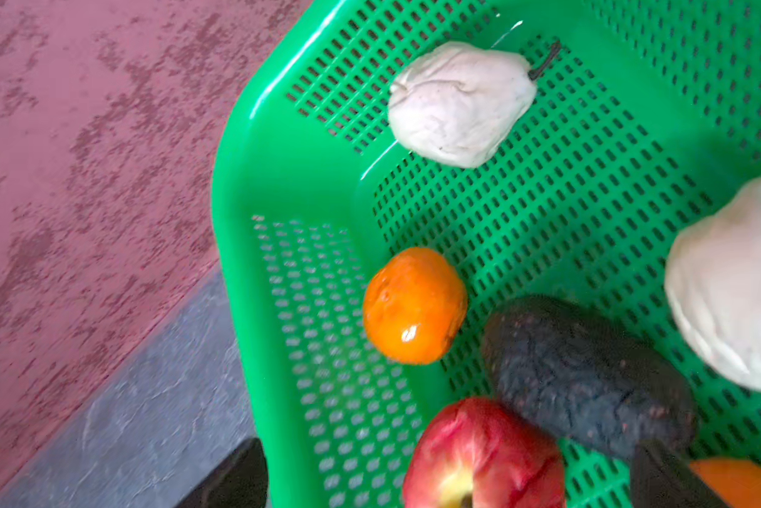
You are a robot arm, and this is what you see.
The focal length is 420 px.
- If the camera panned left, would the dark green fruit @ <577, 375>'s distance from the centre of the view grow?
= yes
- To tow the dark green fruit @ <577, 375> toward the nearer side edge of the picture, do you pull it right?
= yes
